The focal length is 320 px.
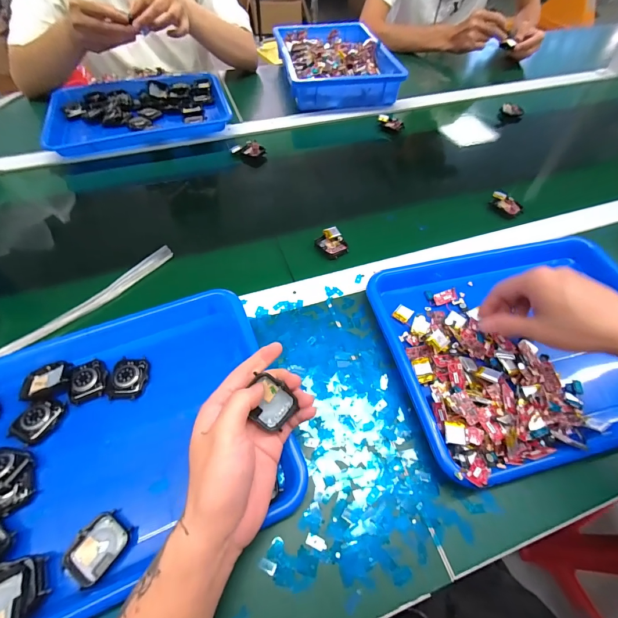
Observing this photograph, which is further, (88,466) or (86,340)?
(86,340)

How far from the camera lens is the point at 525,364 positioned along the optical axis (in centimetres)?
35.6

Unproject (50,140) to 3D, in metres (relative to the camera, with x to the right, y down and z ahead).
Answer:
(-0.447, -0.291, 0.561)

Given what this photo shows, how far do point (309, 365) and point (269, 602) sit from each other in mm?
207

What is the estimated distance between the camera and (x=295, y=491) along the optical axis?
28.1 centimetres

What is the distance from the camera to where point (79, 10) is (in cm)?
52.2

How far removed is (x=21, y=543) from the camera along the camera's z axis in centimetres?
27.7

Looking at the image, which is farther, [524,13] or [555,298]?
[524,13]

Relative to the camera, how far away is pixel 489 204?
539 millimetres

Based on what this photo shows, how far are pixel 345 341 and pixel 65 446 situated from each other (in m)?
0.306

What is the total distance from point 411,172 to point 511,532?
1.144m

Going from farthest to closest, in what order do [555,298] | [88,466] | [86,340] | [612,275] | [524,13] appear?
1. [524,13]
2. [612,275]
3. [86,340]
4. [88,466]
5. [555,298]

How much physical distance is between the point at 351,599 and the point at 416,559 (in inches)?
2.52

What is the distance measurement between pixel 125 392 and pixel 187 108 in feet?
1.908

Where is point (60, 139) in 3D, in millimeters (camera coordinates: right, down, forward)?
(-443, -303, 578)

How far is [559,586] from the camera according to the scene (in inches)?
29.26

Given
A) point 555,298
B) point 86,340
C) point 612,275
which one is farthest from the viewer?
point 612,275

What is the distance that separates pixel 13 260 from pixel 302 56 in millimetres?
825

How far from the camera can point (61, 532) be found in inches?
11.48

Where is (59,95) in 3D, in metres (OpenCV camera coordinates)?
(-0.484, -0.414, 0.628)

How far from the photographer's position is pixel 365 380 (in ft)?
1.198

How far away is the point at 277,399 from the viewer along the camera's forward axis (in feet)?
0.931

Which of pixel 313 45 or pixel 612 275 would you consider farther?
pixel 313 45
